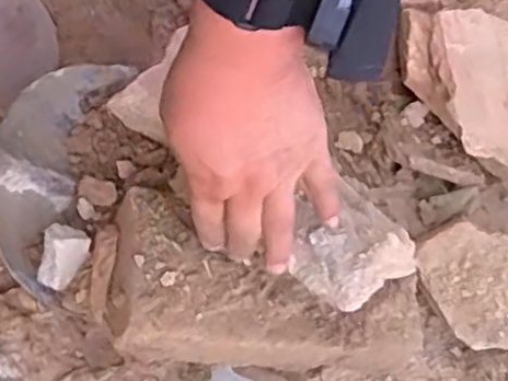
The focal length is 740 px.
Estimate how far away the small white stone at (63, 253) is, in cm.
54.7
